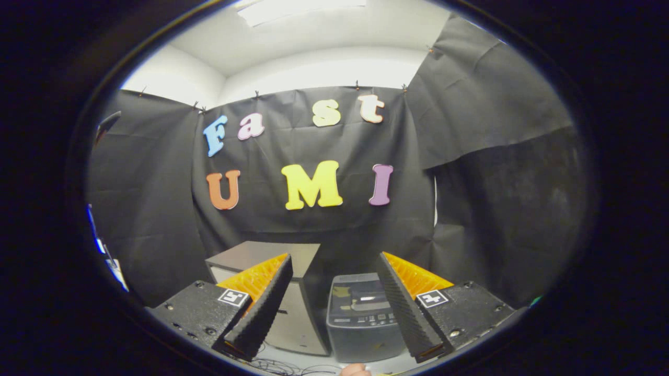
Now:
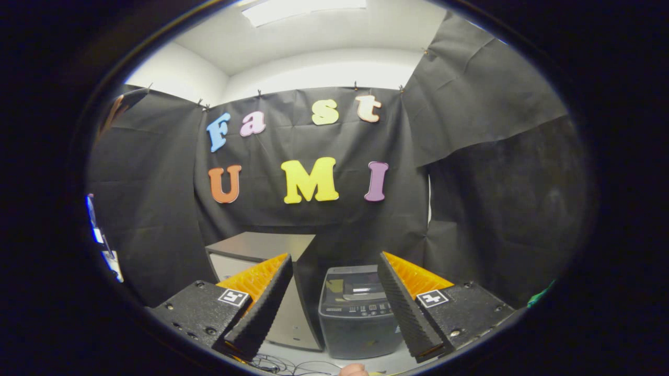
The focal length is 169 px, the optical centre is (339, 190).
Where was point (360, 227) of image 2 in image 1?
[363, 236]
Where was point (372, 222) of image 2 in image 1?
[377, 226]
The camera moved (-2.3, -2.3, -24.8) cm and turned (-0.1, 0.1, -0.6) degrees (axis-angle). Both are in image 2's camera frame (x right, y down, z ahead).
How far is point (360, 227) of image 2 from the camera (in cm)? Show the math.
Same point in image 1: (363, 236)
Lens distortion: too large to triangulate
Estimated depth ≈ 87.0 cm
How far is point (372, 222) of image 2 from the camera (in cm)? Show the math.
Same point in image 1: (377, 226)
Lens distortion: too large to triangulate
Estimated depth ≈ 87.1 cm
